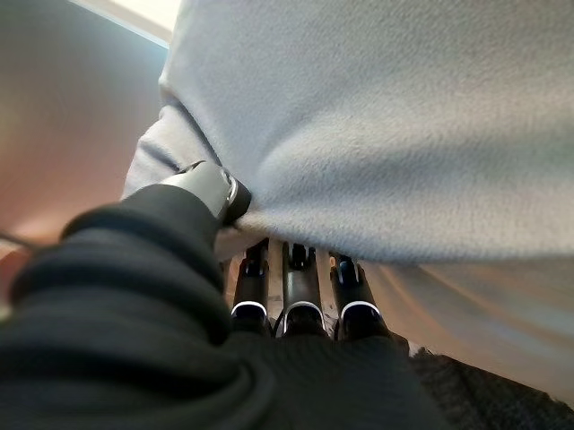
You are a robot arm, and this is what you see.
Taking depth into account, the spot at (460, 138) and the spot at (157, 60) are 76 cm apart.
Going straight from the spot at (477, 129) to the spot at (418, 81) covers 2 cm.
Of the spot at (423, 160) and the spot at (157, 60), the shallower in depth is the spot at (423, 160).
